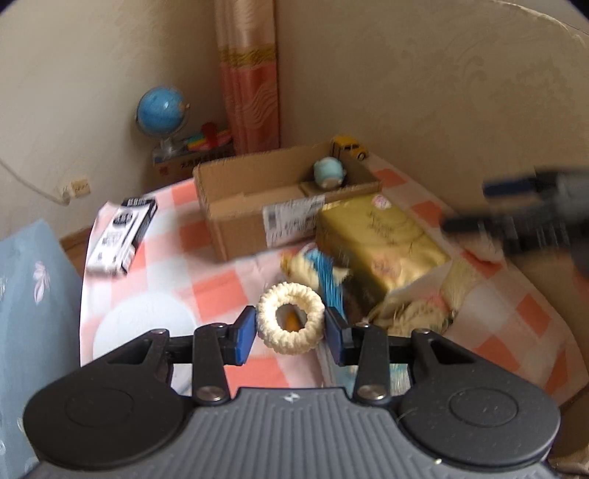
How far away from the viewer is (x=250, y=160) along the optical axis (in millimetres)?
390

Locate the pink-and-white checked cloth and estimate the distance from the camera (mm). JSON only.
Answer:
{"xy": [206, 291], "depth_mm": 302}

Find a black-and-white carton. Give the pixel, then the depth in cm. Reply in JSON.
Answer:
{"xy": [122, 236], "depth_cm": 34.4}

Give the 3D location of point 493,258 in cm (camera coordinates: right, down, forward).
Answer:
(28.0, 1.5, 30.6)

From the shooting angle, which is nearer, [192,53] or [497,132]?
[497,132]

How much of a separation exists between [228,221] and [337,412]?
251 millimetres

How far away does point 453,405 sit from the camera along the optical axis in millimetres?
49

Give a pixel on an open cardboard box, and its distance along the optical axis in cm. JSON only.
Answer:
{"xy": [236, 199], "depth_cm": 41.3}

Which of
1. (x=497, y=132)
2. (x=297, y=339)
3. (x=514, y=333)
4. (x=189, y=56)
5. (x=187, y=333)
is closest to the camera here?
(x=297, y=339)

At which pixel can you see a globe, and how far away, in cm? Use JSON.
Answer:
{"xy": [162, 111], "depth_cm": 84.9}

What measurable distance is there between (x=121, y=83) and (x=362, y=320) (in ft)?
4.038

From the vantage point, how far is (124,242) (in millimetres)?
336

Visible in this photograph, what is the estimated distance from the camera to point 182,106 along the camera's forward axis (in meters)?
0.905

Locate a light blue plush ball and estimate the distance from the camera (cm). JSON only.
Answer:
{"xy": [329, 172], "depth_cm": 39.8}

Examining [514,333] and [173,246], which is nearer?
[514,333]

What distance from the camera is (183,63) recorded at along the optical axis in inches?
35.98

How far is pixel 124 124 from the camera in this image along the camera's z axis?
0.948 meters

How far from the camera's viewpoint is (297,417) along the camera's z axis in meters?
0.053

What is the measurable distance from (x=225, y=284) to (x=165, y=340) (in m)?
0.226

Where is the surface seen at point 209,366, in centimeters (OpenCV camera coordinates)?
(-2.4, 3.5, 7.3)

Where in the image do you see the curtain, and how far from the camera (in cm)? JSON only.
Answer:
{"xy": [250, 92], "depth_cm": 76.8}

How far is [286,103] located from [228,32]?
1.035 feet

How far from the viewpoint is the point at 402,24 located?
0.331m
